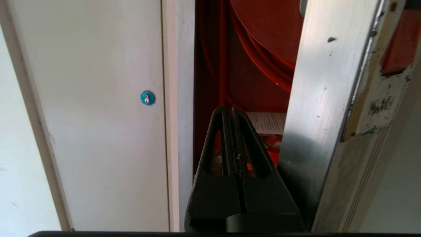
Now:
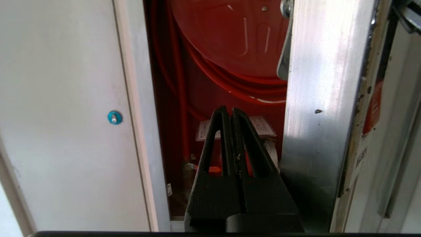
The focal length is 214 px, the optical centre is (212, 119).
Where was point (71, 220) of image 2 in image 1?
[96, 193]
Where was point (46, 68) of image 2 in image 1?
[87, 40]
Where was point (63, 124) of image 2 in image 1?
[98, 99]
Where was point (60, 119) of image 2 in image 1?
[95, 94]
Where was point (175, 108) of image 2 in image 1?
[212, 94]
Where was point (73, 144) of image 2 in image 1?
[105, 119]
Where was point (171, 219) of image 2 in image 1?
hidden
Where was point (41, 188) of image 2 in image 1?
[71, 159]
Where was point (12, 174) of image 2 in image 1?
[47, 142]
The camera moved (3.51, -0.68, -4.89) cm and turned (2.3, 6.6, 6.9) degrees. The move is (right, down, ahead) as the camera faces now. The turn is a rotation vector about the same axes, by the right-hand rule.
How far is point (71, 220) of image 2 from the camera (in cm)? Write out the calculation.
Match in image 1: (96, 193)
Lens distortion: small
Without the rotation = (96, 193) rotated by (-2.3, -6.6, -6.9) degrees = (71, 225)
Shift in y = 225 − 220 = 5 px, too small to triangulate
Depth by eye ≈ 87.2 cm
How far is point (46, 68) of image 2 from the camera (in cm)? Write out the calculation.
Match in image 1: (87, 40)
Lens distortion: small
Without the rotation = (87, 40) rotated by (-2.3, -6.6, -6.9) degrees = (44, 62)
Shift in y = 62 − 68 = -6 px, too small to triangulate
Depth by eye ≈ 68.0 cm
